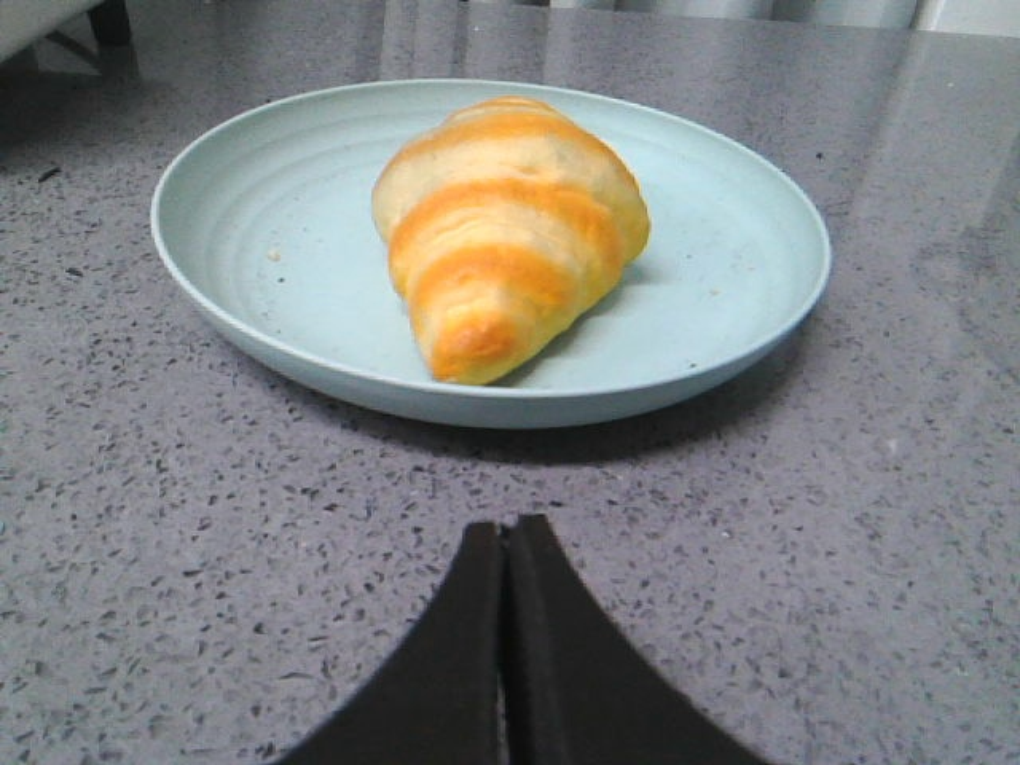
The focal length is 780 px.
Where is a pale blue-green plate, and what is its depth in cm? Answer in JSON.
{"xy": [239, 239], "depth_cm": 25.1}
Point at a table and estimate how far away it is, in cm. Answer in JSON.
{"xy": [894, 525], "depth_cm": 18.4}
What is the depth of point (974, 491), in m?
0.195
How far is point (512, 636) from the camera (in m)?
0.090
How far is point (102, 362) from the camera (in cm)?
20.9
